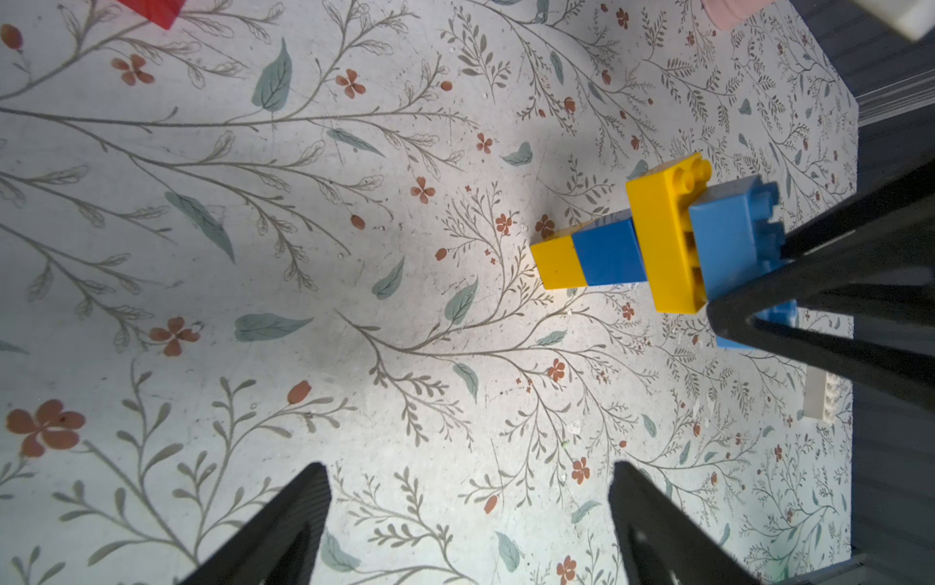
To be level with the yellow brick at <667, 189>, the gripper must still advance 7 cm.
Pointing the fingers straight at the yellow brick at <667, 189> calls for a shift of 8 cm right and 6 cm up.
Counting only the direction the gripper points, the blue toy block at <605, 240> is ahead of the jaw tips by 10 cm.
In the left-right direction, the blue toy block at <605, 240> is displaced from the claw by 7 cm right.
Seen from the wrist camera, the blue toy block at <605, 240> sits off the gripper axis vertically, at 4 cm up.
